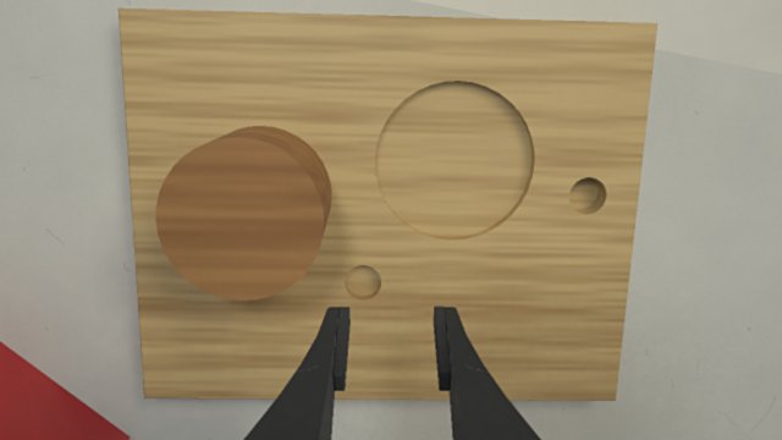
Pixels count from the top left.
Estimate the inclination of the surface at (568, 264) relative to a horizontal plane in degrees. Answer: 0 degrees
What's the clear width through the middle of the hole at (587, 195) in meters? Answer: 0.01m
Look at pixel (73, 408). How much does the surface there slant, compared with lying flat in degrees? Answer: 90 degrees
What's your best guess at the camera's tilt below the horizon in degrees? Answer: 77 degrees
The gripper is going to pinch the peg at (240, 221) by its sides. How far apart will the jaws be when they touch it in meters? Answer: 0.04m
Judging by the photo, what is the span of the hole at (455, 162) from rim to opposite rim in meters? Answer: 0.05m
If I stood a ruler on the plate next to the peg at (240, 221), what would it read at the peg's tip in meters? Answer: 0.03m
